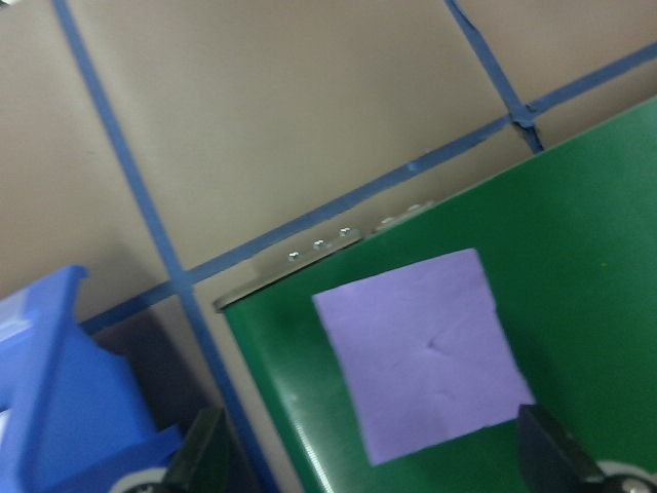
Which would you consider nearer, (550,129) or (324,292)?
(324,292)

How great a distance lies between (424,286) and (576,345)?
0.073 meters

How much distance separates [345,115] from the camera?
0.311 meters

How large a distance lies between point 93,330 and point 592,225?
291 mm

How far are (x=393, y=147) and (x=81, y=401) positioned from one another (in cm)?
22.3

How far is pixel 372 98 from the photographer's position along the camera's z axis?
1.023 ft

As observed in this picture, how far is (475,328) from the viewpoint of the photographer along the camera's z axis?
21.8 centimetres

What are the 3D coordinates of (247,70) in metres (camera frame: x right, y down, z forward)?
(-0.057, -0.119, 0.320)

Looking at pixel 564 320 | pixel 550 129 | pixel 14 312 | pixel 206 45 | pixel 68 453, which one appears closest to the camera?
pixel 68 453

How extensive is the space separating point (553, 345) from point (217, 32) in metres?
0.285

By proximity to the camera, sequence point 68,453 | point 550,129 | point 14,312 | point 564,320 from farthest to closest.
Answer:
point 550,129, point 14,312, point 564,320, point 68,453

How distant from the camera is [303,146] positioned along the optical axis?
0.310 metres

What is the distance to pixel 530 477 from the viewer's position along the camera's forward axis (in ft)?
0.433

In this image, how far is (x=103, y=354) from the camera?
0.810ft

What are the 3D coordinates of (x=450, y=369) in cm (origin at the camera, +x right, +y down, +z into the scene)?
(5.3, 5.5, 21.5)

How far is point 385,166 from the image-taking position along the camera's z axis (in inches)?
12.01

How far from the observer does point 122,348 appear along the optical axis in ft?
0.977

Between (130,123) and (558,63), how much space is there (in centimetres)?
28.5

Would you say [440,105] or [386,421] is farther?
[440,105]

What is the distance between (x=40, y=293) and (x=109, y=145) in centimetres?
11.5

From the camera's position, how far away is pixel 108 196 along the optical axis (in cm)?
31.2

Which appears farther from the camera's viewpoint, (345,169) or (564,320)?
(345,169)

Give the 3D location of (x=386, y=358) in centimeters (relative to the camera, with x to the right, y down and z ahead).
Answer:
(2.5, 5.1, 21.7)
